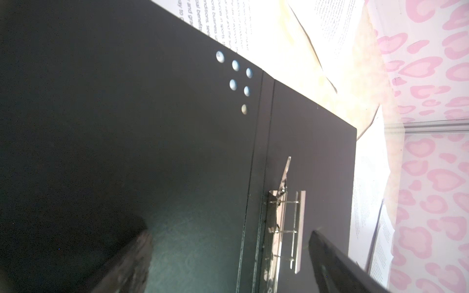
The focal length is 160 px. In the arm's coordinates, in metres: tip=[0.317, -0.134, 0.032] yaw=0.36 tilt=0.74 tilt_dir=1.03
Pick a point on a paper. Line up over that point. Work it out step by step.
Paper: at (372, 167)
Going straight down, the gripper lands at: (201, 220)
Offset right in the picture ~ 0.434 m
Offset up in the picture ~ -0.004 m
Picture right, in the arm's axes = (cos(yaw), sin(yaw)) = (cos(0.36), sin(0.36)) = (0.936, 0.352)
Picture up, in the arm's axes = (-sin(yaw), cos(yaw)) = (-0.352, 0.936)
Move = offset right * picture right + offset up * picture up = 0.434 * (0.936, 0.352) + (-0.004) * (-0.352, 0.936) = (0.408, 0.149) m
Goal = tip + move = (0.317, -0.134) + (0.408, 0.149) = (0.725, 0.015) m
Distance to move = sqrt(0.408**2 + 0.149**2) = 0.434 m
Lined up already (within 0.02 m)? 0.434 >= 0.02, so no
